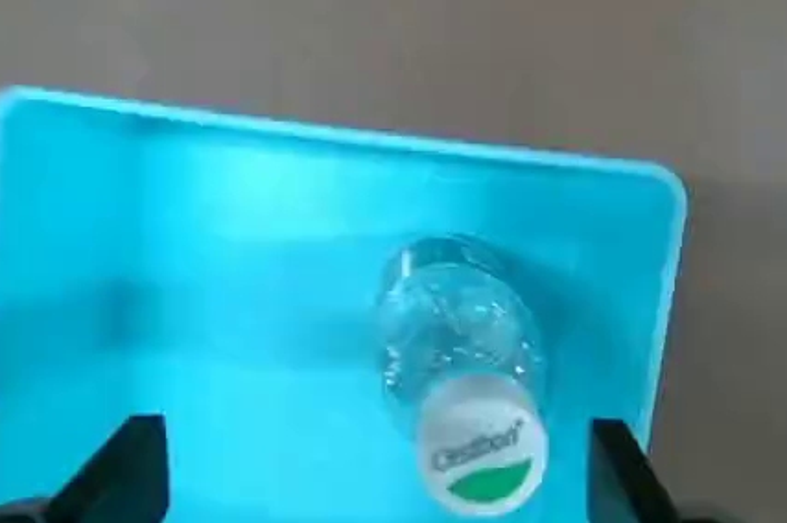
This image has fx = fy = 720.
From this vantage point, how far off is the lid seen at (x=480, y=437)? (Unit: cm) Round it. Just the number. 17
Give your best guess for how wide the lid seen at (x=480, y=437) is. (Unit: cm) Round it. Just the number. 3
